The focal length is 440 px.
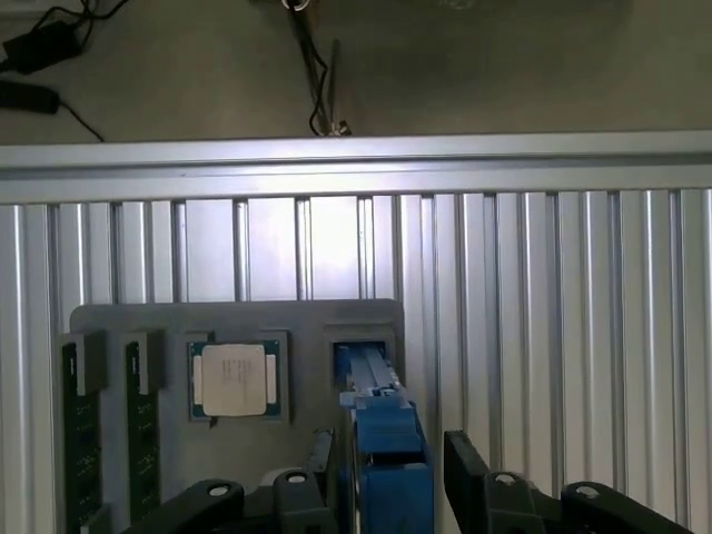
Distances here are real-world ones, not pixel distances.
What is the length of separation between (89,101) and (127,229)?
1.067 metres

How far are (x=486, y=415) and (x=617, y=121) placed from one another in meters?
1.136

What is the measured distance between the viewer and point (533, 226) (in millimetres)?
279

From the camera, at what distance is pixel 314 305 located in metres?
0.269

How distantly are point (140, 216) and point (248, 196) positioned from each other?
0.228 feet

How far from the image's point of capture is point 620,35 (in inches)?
44.29

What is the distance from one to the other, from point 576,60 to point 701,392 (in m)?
1.105

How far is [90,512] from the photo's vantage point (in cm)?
25.4

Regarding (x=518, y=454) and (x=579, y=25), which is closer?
(x=518, y=454)

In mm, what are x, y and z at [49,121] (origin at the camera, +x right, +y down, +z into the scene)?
(-779, -384, 1103)

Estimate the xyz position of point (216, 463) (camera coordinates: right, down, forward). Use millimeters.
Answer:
(-85, 117, 266)

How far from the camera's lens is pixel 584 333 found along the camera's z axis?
27.8 cm

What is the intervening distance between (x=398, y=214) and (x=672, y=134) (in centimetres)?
18.5

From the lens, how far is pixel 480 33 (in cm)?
111.5

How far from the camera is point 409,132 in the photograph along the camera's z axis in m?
1.104

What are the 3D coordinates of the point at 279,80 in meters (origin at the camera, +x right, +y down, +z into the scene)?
(-0.193, -0.490, 1.115)

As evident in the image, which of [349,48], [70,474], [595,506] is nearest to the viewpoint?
[595,506]

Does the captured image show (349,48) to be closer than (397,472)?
No

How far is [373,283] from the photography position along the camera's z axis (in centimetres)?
27.7

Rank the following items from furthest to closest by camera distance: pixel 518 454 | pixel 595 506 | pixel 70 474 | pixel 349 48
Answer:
1. pixel 349 48
2. pixel 518 454
3. pixel 70 474
4. pixel 595 506

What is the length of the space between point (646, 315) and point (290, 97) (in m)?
1.024

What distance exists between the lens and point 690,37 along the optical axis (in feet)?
3.697
